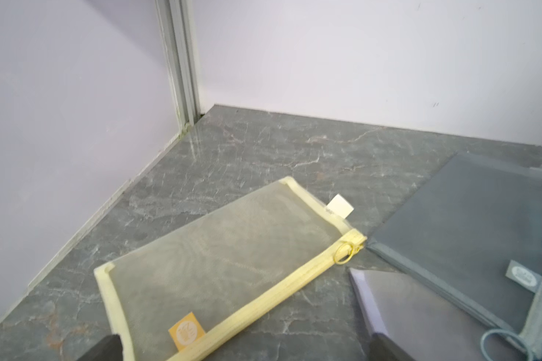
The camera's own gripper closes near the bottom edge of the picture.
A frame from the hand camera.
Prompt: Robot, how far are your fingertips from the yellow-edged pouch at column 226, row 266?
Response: about 12.8cm

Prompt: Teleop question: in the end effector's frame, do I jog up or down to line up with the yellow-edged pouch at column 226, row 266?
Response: down

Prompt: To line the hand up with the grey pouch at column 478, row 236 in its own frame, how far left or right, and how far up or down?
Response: right by 23.0cm / down by 4.1cm

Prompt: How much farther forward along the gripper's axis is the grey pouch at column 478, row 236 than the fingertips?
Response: about 13.8cm

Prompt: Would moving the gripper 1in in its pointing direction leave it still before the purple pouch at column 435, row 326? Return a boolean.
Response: true

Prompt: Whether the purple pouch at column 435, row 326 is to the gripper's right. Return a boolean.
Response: true

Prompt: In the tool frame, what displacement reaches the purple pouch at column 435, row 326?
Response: right by 14.5cm / down by 6.6cm / forward by 6.3cm

